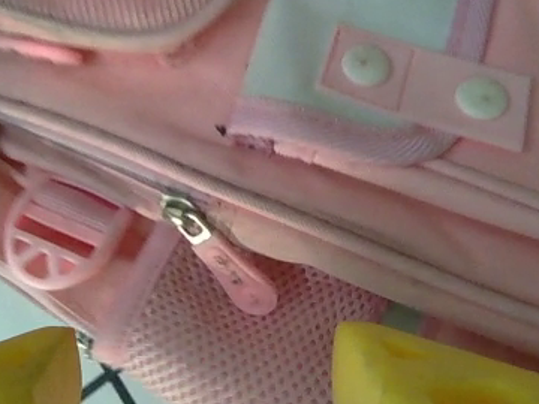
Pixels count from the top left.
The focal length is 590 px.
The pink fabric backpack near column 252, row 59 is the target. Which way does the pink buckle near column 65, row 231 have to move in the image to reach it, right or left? Right
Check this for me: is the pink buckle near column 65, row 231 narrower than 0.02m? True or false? False
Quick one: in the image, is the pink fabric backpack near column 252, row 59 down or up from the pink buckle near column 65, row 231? Up
